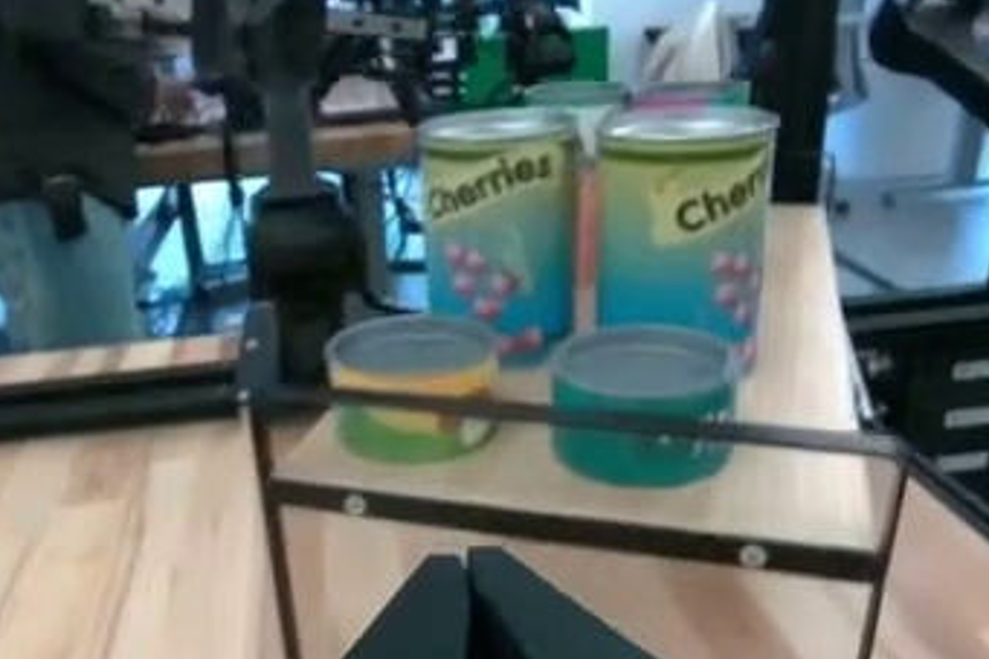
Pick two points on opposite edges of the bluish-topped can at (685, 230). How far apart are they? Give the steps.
Real size ≈ 5.8 cm
Endpoints: (601, 223), (760, 238)
Size in pixels = √((760 − 601)² + (238 − 223)²) = 160 px
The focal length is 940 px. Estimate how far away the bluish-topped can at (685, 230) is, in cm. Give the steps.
Depth = focal length × real size ÷ size in pixels = 940 × 5.8 ÷ 160 = 34.1 cm
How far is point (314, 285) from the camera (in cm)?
69.8
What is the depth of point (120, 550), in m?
0.57
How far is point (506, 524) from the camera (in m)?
0.31
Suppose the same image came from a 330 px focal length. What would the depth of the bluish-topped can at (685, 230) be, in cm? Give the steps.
Depth = focal length × real size ÷ size in pixels = 330 × 5.8 ÷ 160 = 12.0 cm
